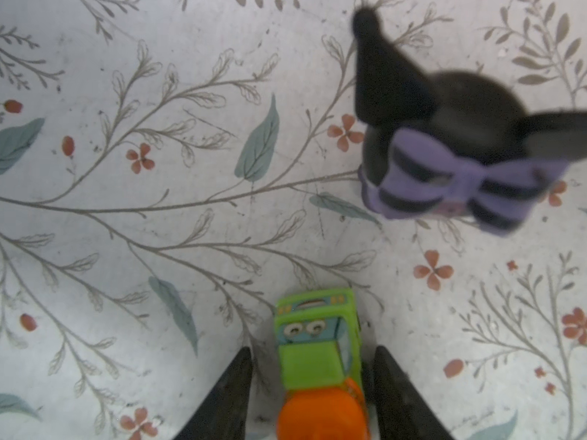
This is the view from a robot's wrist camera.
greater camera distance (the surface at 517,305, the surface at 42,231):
The surface at 42,231.
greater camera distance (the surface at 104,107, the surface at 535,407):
The surface at 104,107.
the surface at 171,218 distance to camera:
0.108 meters.
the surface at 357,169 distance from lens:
0.100 meters.
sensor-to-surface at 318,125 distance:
0.103 meters.
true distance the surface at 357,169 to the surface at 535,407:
0.110 meters.
